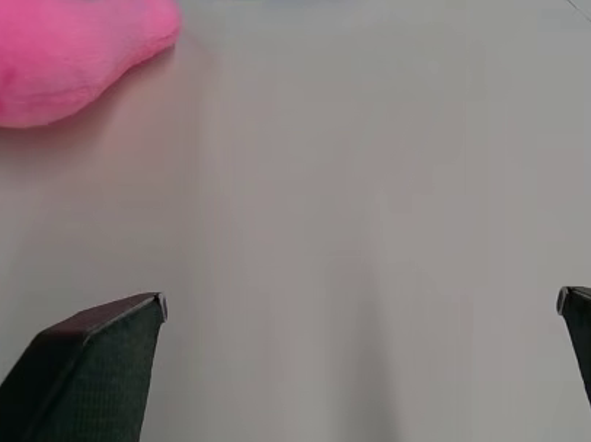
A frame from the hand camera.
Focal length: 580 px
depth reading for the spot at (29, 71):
17.3 centimetres
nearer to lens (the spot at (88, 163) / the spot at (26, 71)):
the spot at (26, 71)
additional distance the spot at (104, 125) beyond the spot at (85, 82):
3.4 centimetres
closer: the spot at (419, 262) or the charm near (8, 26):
the charm near (8, 26)
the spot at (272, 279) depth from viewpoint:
19.0 centimetres
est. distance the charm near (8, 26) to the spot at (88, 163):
5.1 centimetres
